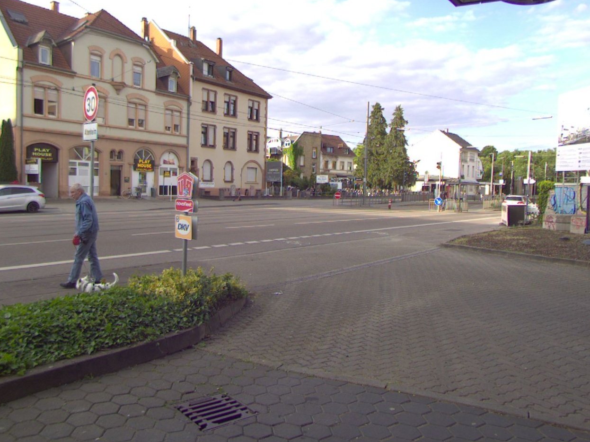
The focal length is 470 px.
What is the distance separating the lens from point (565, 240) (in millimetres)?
13137

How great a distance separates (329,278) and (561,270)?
15.0 ft

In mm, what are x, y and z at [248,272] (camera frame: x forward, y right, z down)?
(9327, -960, 990)

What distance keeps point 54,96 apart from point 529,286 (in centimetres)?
3425

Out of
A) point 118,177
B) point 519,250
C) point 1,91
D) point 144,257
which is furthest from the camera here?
point 118,177

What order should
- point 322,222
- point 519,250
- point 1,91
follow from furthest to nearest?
point 1,91
point 322,222
point 519,250

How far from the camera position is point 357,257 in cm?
1168

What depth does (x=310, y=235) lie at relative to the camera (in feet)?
54.4

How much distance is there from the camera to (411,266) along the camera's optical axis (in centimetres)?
1046

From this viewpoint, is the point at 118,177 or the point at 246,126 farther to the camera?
the point at 246,126

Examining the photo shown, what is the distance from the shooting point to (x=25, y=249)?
10.7m

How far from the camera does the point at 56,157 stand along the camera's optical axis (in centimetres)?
3328

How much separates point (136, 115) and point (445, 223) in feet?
90.3

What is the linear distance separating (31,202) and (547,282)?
82.0 ft

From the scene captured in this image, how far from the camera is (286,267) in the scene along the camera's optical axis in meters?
10.1

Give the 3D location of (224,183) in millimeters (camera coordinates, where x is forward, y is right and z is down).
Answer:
(48497, -7511, -3800)

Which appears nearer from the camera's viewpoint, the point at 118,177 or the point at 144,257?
the point at 144,257

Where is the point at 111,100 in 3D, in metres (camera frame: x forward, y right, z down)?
(36.59, -15.03, -9.46)

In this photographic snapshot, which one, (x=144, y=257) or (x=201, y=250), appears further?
(x=201, y=250)

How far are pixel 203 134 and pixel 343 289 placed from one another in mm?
40313

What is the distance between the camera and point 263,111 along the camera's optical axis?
174ft

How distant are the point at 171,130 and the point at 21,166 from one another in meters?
14.1

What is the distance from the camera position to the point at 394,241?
15.4 metres
